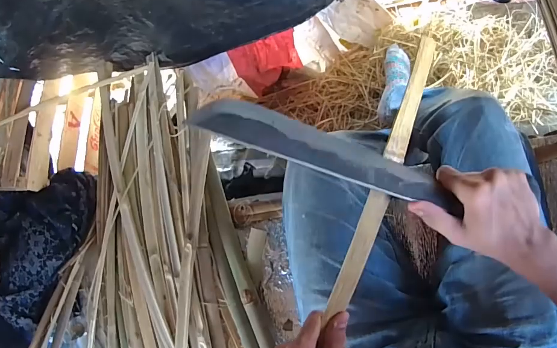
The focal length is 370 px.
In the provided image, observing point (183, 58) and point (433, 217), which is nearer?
point (433, 217)

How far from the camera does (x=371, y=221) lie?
0.37 m

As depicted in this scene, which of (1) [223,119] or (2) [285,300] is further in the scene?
(2) [285,300]

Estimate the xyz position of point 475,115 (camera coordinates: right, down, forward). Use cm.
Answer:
(29.1, -8.3, 49.1)

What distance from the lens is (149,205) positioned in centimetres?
78.0

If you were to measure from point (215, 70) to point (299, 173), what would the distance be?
56.1 centimetres

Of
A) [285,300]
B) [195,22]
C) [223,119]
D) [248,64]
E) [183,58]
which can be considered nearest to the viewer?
[223,119]

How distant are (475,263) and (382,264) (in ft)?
0.44

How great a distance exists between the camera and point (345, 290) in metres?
0.38

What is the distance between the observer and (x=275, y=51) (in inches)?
37.38

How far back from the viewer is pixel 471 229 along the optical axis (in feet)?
1.06

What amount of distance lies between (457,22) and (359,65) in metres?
0.34

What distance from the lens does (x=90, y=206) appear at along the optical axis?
89.2 centimetres

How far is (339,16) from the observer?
3.231 feet

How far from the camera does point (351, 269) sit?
37.3cm

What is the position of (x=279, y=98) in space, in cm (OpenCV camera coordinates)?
(0.1, -25.3, 123.0)

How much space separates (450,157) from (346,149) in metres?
0.26

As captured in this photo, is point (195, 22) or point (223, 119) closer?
point (223, 119)

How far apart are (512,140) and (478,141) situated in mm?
53

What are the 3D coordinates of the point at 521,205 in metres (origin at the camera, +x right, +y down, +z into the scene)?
(0.238, 0.038, 0.310)

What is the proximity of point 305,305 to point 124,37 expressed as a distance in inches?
28.94

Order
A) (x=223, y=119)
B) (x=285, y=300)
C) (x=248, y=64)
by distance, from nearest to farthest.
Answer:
(x=223, y=119) → (x=285, y=300) → (x=248, y=64)

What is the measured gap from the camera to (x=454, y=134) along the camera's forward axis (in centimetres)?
52.3
